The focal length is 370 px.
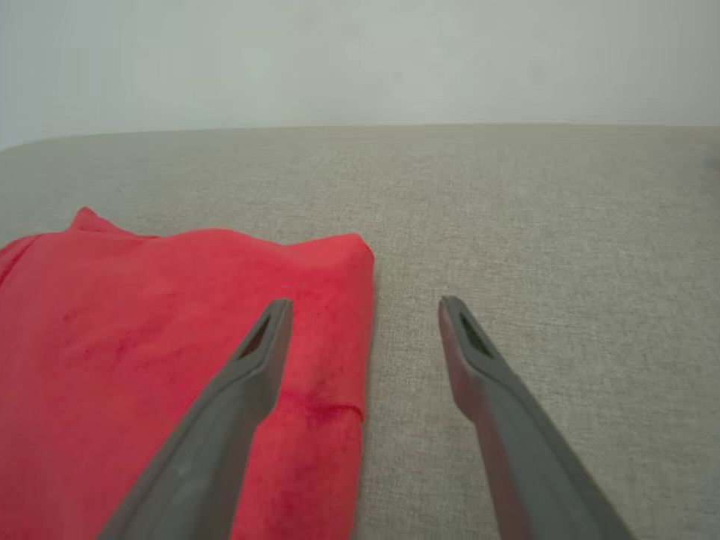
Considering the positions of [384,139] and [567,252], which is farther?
[384,139]

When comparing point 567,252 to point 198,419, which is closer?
point 198,419

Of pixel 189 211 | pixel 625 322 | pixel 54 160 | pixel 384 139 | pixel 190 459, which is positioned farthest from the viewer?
pixel 54 160

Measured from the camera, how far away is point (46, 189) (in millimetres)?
347

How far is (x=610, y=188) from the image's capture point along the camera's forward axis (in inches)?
9.56

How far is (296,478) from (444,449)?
2.27 inches

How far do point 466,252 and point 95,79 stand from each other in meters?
0.70

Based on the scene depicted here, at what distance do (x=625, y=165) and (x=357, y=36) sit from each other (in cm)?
36.2

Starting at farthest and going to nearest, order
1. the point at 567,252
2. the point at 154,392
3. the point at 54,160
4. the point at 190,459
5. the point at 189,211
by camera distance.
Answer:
the point at 54,160
the point at 189,211
the point at 567,252
the point at 154,392
the point at 190,459

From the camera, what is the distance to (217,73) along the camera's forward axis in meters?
0.55

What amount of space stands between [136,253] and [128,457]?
110 millimetres

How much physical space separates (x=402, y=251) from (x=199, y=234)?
111mm

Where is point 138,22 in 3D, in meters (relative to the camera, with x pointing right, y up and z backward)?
(-0.315, 0.351, -0.523)

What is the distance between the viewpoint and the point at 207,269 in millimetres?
179

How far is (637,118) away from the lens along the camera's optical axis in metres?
0.45

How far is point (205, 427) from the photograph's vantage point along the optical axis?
0.07 metres

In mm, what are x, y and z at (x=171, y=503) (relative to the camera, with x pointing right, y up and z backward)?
(-29, -36, -57)

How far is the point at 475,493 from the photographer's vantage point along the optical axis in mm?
133

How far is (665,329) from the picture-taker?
164 millimetres

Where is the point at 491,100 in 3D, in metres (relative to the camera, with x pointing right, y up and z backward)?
(0.175, 0.226, -0.481)

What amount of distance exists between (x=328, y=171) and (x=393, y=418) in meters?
0.21

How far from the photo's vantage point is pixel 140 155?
1.214ft
